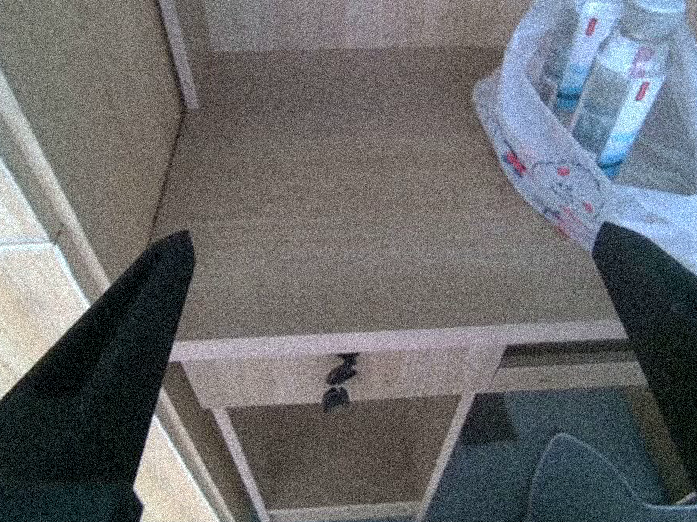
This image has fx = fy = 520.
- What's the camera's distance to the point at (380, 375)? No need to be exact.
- 18 inches
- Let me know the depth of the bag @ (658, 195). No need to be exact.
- 15 inches
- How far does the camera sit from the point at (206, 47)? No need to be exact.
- 25 inches
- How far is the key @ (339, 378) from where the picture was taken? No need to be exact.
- 17 inches
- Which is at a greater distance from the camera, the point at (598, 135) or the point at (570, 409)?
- the point at (570, 409)
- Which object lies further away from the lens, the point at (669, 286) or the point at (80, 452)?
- the point at (669, 286)
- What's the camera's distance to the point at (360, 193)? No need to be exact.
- 20 inches
